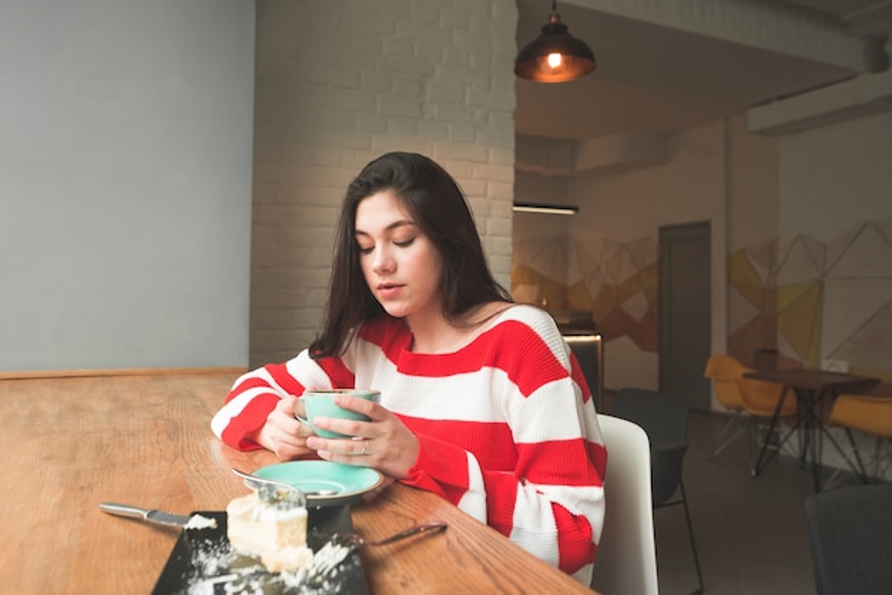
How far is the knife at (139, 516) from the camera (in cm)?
75.5
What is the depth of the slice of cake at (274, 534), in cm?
62.6
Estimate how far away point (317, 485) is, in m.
0.880
